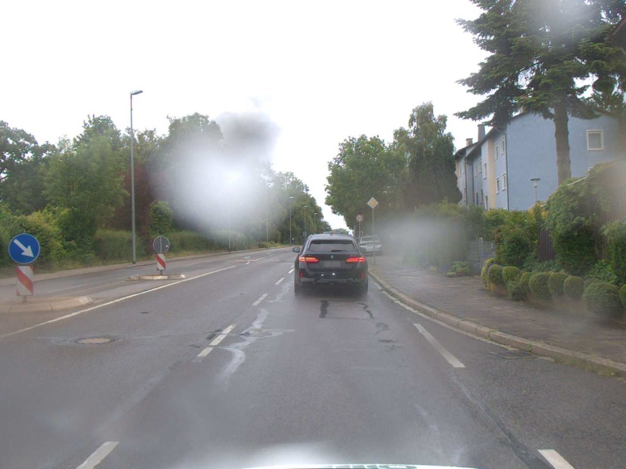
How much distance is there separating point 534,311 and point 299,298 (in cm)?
582

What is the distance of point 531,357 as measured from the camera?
7.90 m

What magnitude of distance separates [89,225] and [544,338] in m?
31.7

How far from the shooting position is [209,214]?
66059 mm

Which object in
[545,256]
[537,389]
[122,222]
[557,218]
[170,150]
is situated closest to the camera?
[537,389]

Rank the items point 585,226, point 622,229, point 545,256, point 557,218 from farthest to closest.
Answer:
point 545,256 > point 557,218 > point 585,226 > point 622,229

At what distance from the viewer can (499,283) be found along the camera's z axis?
14172 millimetres

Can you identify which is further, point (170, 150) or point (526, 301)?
point (170, 150)

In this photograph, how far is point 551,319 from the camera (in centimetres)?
1025

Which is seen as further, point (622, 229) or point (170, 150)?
point (170, 150)

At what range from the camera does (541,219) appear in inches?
542

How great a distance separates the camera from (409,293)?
15.2 meters

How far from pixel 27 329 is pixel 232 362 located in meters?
4.52

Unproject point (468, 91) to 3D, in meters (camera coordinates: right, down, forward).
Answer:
(6.34, -5.57, 25.62)

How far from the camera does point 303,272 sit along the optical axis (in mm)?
15064

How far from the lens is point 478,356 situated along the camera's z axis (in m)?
7.98

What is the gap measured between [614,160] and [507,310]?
3159 millimetres

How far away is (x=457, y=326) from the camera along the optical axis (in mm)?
10850

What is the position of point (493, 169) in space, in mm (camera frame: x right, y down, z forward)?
(14927, -5111, 51776)

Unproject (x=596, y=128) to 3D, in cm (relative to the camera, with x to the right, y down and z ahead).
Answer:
(2126, -756, 4669)

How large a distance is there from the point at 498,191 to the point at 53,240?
34668 mm

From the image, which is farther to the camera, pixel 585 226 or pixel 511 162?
pixel 511 162

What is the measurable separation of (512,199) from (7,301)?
132 ft
